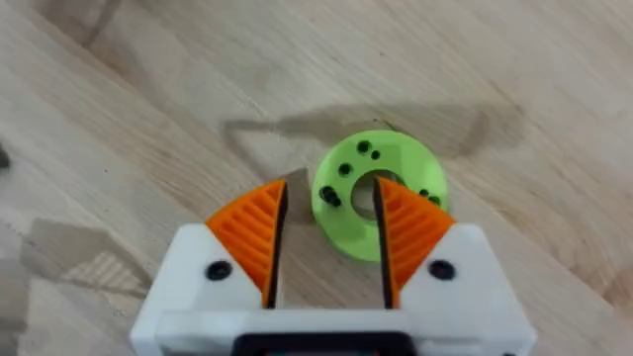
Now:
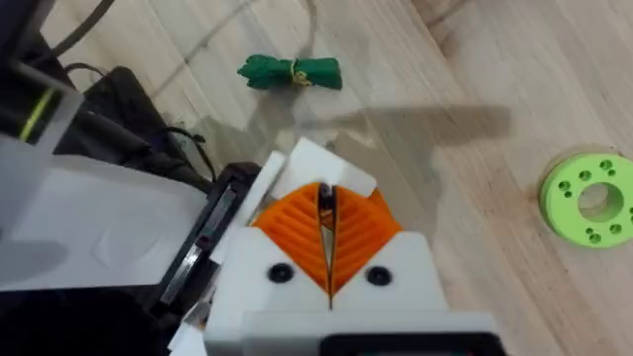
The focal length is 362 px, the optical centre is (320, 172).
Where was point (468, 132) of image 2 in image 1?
[192, 162]
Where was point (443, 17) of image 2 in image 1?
[98, 29]
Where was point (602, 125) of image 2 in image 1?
[351, 95]
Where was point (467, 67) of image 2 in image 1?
[155, 80]
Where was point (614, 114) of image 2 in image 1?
[358, 77]
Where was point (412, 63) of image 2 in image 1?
[85, 99]
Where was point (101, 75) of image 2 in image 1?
out of view
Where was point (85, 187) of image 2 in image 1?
out of view
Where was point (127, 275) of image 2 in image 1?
out of view
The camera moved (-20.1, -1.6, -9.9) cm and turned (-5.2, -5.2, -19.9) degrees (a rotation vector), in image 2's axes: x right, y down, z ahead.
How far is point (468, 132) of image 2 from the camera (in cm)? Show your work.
In image 1: (192, 162)
Lens distortion: small
Corrected for the turn = (192, 162) rotated by (5.2, 5.2, 19.9) degrees = (242, 93)
Disparity in x = 242 − 468 = -226 px
Pixels from centre = 242 − 320 = -78 px
Depth = (focal length × move right − pixels from centre × move ahead) ÷ disparity = (362 × (-20.1) − (-78) × (-9.9)) ÷ (-226) = (-7276.2 − 772.2) ÷ (-226) = -8048.4 ÷ (-226) = 35.6 cm
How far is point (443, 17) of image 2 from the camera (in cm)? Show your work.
In image 1: (98, 29)
Lens distortion: small
Corrected for the turn = (98, 29) rotated by (5.2, 5.2, 19.9) degrees = (197, -66)
Disparity in x = 197 − 443 = -246 px
Pixels from centre = 197 − 320 = -123 px
Depth = (focal length × move right − pixels from centre × move ahead) ÷ disparity = (362 × (-20.1) − (-123) × (-9.9)) ÷ (-246) = (-7276.2 − 1217.7) ÷ (-246) = -8493.9 ÷ (-246) = 34.5 cm
